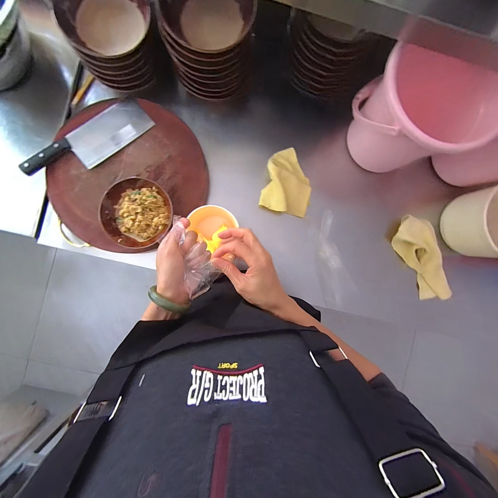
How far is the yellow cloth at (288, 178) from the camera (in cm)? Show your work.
Edge pixels: (292, 147), (278, 212)
Physical size ≈ 17.7 cm
Size in pixels = sqrt((292 - 278)^2 + (212 - 147)^2) = 66 px
Focal length ≈ 210 px
Distance from the camera = focal length * physical size / size in pixels = 210 * 17.7 / 66 = 56.3 cm
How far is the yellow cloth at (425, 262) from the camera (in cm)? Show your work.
Edge pixels: (406, 215), (431, 298)
Physical size ≈ 25.0 cm
Size in pixels = sqrt((431 - 406)^2 + (298 - 215)^2) = 87 px
Distance from the camera = focal length * physical size / size in pixels = 210 * 25.0 / 87 = 60.3 cm
